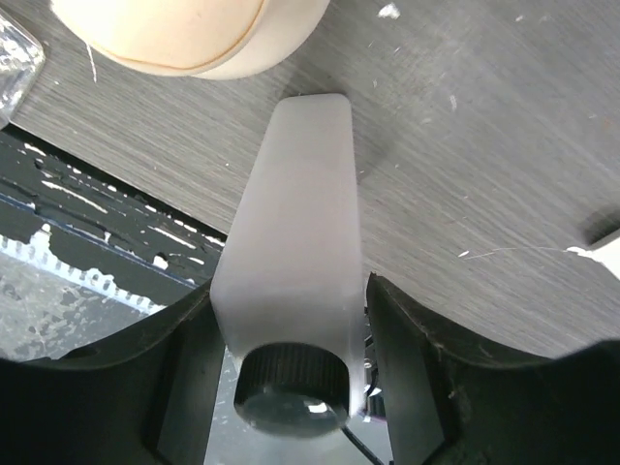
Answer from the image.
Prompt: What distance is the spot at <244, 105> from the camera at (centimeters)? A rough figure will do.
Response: 24 centimeters

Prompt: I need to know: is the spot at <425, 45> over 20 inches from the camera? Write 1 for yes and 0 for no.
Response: 0

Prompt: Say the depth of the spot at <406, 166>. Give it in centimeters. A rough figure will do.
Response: 26 centimeters

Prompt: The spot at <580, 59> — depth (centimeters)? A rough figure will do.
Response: 21 centimeters

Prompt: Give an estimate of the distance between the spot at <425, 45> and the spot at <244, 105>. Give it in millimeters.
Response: 111 millimeters

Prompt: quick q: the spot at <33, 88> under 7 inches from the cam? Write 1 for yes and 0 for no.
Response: 0

